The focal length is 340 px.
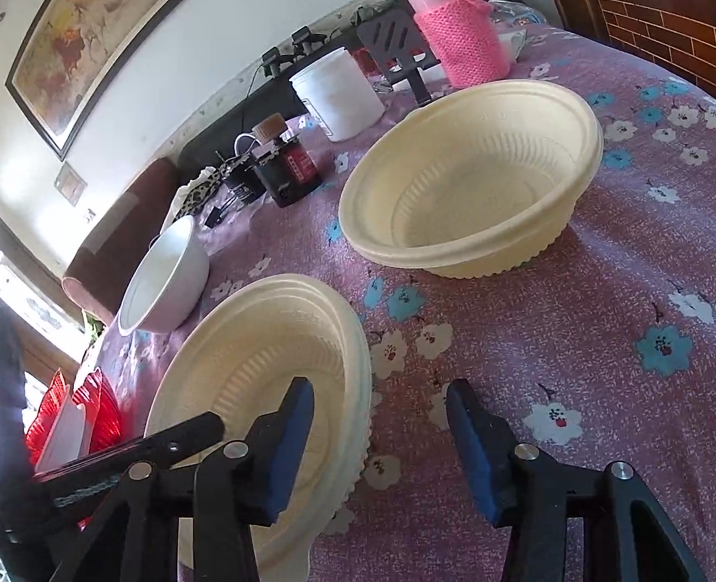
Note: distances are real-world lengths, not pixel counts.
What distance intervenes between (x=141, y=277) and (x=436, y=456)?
406mm

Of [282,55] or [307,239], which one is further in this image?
[282,55]

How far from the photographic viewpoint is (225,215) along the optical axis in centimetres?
48.4

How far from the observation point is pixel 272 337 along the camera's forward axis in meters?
0.185

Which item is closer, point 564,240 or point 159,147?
point 564,240

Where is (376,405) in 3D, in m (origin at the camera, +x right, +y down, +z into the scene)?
(0.008, 0.052, 0.148)

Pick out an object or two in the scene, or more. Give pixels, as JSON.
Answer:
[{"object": "wooden brick-pattern sideboard", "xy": [712, 40]}]

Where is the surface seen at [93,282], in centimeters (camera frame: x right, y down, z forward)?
(-117.0, -4.4, 114.6)

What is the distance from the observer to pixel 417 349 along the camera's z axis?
0.506 feet

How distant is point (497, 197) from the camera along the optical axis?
0.183 m

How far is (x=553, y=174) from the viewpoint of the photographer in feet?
0.530

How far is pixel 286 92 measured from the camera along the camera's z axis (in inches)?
51.17

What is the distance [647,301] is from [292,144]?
0.325 meters

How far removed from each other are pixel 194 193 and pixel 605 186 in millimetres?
701

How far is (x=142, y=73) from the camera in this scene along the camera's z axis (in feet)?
4.352

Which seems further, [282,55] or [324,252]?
[282,55]

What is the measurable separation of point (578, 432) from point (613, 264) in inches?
3.06

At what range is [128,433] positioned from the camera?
26.4 cm
